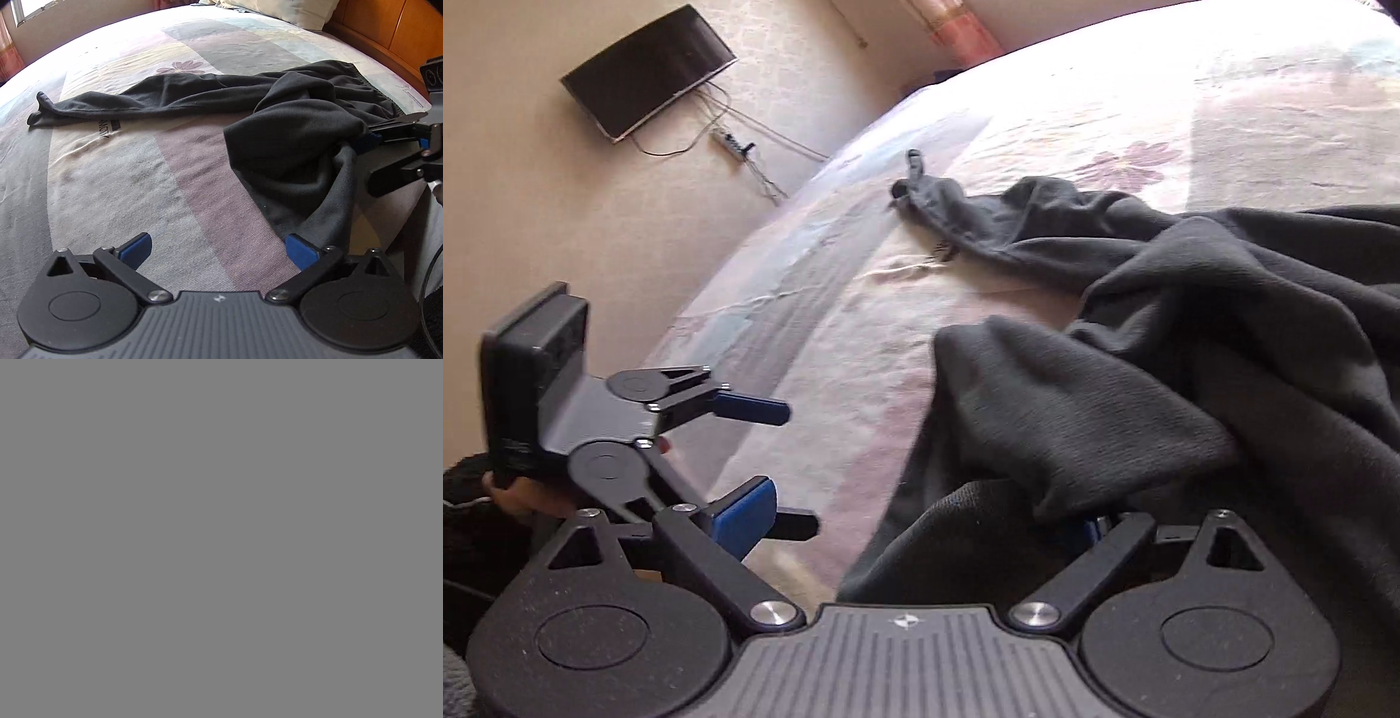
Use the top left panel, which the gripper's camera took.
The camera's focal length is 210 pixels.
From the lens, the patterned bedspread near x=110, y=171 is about 230 mm away.
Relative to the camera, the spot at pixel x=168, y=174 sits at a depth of 229 mm.
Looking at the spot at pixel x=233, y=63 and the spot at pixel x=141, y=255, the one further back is the spot at pixel x=233, y=63.
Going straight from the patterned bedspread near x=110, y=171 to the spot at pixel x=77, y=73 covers 446 mm.
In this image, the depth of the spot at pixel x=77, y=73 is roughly 416 mm.
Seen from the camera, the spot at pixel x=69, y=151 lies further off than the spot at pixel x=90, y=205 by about 44 mm.
